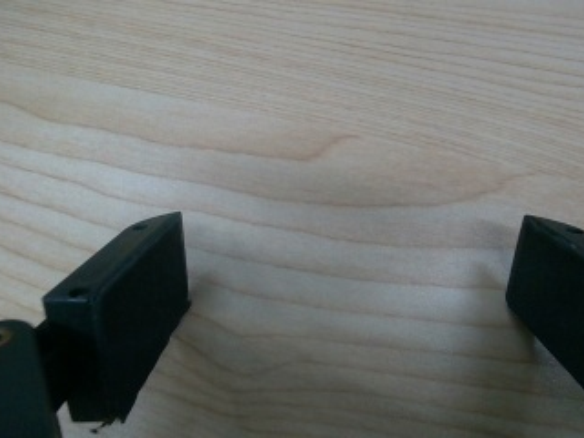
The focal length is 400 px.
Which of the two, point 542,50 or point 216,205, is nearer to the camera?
point 216,205

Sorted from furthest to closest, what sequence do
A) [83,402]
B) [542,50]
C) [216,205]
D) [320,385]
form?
[542,50]
[216,205]
[320,385]
[83,402]

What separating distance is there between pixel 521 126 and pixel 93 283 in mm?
127

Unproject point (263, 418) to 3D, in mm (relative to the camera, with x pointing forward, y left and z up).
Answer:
(89, 6, -45)

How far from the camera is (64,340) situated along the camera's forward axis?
0.06 metres

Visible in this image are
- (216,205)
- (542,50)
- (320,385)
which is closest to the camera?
(320,385)

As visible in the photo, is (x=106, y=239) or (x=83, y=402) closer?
(x=83, y=402)

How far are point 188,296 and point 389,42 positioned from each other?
11.2 cm

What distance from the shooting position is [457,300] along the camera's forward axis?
0.325 feet

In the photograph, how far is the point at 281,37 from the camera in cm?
14.6

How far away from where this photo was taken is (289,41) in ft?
0.48

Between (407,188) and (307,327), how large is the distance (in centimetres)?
4.9

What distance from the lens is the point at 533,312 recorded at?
0.08 metres

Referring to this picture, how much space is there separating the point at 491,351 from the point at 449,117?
0.238 feet

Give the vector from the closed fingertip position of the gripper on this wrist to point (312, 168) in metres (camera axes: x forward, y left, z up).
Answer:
(0.007, 0.007, 0.021)

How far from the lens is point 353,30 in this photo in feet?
0.48

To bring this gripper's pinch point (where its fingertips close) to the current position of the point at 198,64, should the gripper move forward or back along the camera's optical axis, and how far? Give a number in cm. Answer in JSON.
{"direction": "forward", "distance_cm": 2.9}

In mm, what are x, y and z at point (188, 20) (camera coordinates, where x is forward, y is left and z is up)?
(153, 39, 76)

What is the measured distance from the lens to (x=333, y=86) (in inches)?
5.28

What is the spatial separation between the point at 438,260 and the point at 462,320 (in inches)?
0.65

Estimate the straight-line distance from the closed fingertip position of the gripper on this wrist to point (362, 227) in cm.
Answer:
0.8

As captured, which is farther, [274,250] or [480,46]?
[480,46]

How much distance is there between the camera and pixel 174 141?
0.413 ft

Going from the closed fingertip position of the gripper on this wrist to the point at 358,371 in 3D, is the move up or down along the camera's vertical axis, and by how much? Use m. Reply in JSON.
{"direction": "down", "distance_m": 0.029}

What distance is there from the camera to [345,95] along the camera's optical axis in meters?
0.13

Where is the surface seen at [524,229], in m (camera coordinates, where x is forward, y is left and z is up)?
(0.082, -0.050, -0.002)

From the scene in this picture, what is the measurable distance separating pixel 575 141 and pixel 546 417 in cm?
8.3
